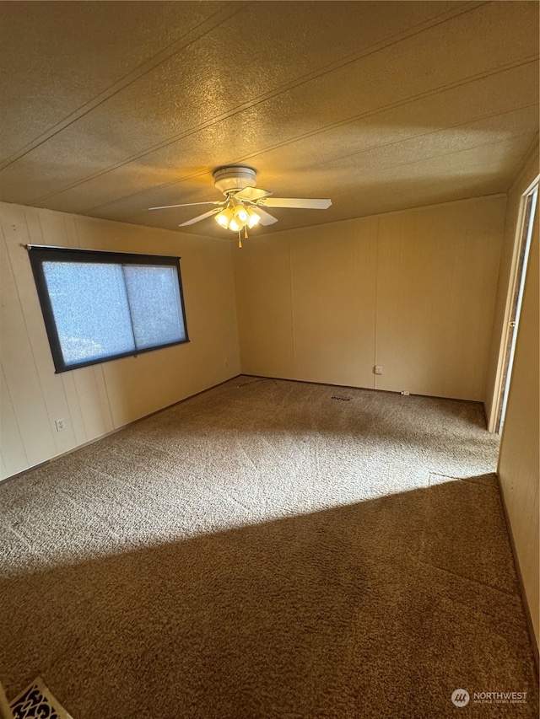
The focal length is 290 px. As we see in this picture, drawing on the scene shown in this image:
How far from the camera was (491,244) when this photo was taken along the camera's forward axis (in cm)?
309

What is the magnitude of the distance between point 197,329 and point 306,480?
8.96 feet

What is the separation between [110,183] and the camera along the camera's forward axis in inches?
83.7

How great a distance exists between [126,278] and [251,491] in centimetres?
261

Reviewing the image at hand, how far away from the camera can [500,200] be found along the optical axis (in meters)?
2.97

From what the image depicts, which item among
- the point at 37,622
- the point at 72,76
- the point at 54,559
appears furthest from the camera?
the point at 54,559

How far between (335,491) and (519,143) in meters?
2.57

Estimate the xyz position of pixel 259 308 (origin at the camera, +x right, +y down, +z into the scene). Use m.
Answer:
(-0.17, -0.81, 4.69)

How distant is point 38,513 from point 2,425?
854 mm

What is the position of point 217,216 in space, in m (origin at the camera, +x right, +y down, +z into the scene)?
(-0.40, -1.08, 2.21)

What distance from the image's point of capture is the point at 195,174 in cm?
206

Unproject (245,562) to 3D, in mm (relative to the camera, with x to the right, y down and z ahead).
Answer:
(-133, 1125, 1625)

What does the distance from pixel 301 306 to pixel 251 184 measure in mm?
2393

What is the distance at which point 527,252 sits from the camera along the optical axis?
2160 millimetres

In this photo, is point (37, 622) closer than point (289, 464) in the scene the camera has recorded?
Yes

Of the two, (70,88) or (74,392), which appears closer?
(70,88)

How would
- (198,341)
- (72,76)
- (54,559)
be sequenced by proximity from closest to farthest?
(72,76) → (54,559) → (198,341)

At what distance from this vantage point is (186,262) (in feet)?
13.0

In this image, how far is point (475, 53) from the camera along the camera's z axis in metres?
1.06

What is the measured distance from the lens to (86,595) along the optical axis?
1496 mm

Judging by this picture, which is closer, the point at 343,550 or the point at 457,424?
the point at 343,550

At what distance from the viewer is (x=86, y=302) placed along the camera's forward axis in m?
2.92

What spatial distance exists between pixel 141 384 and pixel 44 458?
1157 millimetres
